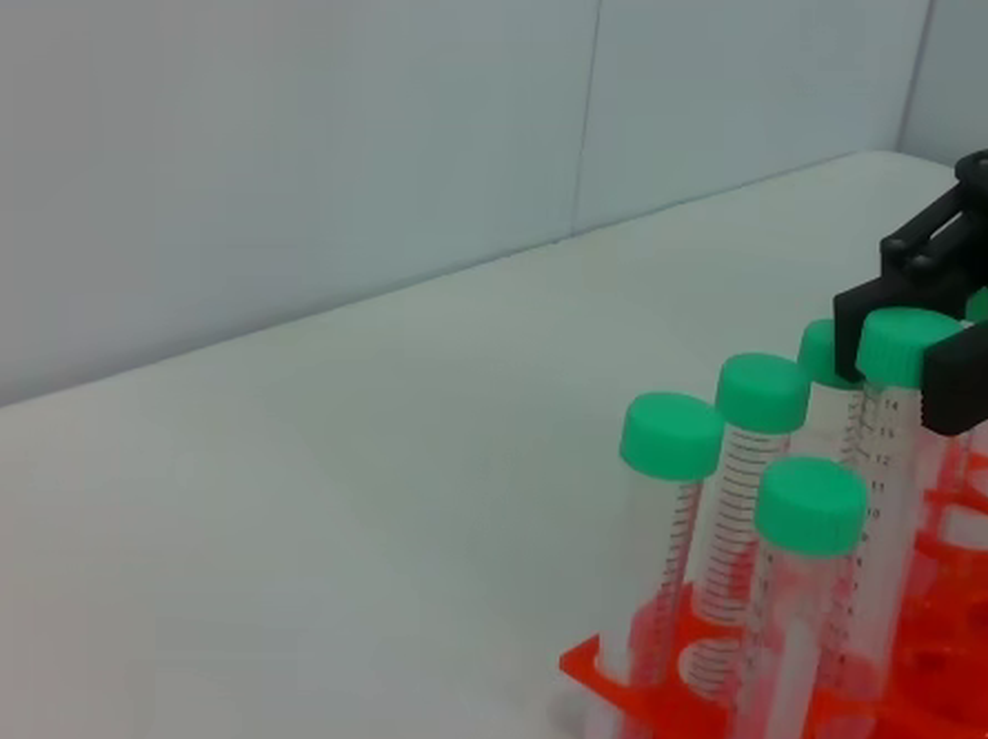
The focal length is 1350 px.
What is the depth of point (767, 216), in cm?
81.0
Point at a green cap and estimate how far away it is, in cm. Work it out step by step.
Position in the image: (811, 509)
Edge pixels: (757, 498), (865, 516)
Apparent size = √((865 − 757)² + (516 − 498)²) = 109 px
True size ≈ 2.0 cm
Depth = focal length × true size ÷ apparent size = 1350 × 2.0 ÷ 109 = 24.8 cm
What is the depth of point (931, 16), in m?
0.965
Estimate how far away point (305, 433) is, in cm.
49.6
